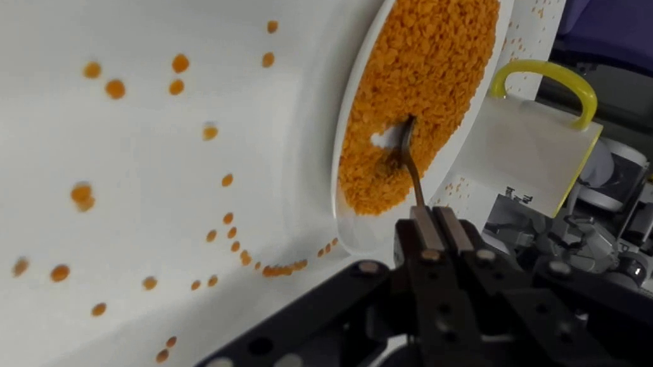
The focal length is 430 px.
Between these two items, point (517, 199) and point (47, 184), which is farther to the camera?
point (517, 199)

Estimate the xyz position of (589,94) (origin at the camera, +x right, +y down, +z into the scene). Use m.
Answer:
(0.183, -0.062, 0.292)

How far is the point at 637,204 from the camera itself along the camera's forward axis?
1.607 m

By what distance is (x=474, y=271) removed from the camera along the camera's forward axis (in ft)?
0.390

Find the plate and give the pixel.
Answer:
(363, 237)

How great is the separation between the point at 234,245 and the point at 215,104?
6.0cm

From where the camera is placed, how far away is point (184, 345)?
6.70 inches

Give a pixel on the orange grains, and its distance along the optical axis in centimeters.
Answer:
[429, 62], 21.1 centimeters

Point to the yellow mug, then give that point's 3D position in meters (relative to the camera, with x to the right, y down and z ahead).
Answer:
(531, 152), at (0.153, -0.023, 0.316)

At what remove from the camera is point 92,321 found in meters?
0.128

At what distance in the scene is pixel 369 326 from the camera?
11.4 centimetres

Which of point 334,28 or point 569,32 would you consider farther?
point 569,32

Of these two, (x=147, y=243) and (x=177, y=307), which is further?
(x=177, y=307)

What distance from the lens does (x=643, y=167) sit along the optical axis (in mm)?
1609

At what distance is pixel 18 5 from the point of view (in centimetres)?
8.1

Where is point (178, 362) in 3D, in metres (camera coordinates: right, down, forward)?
(-0.057, 0.070, 0.172)

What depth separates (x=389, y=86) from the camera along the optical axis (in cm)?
19.7

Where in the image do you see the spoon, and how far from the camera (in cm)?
(406, 152), 23.0 cm

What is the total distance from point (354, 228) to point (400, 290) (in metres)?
0.114

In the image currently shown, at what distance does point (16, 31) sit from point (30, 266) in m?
0.054

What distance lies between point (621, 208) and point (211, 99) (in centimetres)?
192.0
